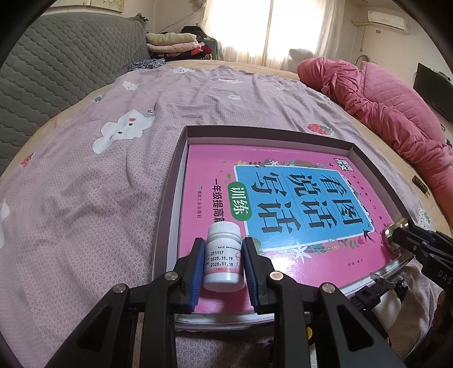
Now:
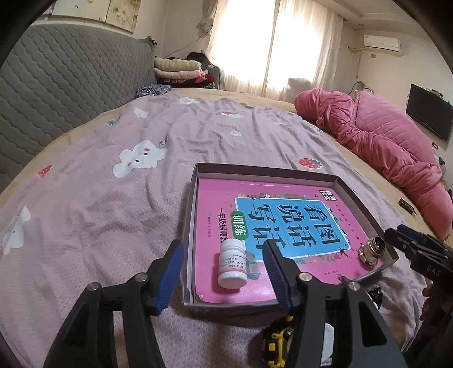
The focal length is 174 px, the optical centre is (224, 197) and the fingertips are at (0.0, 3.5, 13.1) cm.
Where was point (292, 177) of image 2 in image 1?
[303, 142]
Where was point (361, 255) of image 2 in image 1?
[388, 238]
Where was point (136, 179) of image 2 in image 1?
[116, 152]
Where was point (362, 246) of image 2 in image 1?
[386, 228]
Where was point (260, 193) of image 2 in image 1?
[265, 159]
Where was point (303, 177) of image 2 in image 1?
[315, 142]
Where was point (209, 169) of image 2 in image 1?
[201, 133]
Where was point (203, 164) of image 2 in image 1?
[194, 126]
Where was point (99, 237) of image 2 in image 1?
[73, 225]
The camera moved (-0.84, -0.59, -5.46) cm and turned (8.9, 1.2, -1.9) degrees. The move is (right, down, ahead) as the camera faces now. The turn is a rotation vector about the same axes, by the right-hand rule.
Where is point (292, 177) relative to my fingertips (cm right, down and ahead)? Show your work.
In image 1: (303, 142)
Lens distortion: too large to triangulate
Depth by eye: about 31.7 cm
Right of the camera: about 13.1 cm
Down from the camera: about -3.9 cm
Offset = (right, down, depth) - fingertips = (13.1, -3.9, 31.7) - (0.0, 3.5, 13.1) = (13.1, -7.4, 18.6) cm
Would the fingertips close on that exact spot? no
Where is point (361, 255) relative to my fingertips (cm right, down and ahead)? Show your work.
In image 1: (388, 238)
Lens distortion: too large to triangulate
Depth by eye: about 18.8 cm
Right of the camera: about 20.4 cm
Down from the camera: about 8.5 cm
Offset = (right, down, depth) - fingertips = (20.4, 8.5, 18.8) - (0.0, 3.5, 13.1) = (20.4, 5.0, 5.7) cm
Would the fingertips close on that exact spot? no
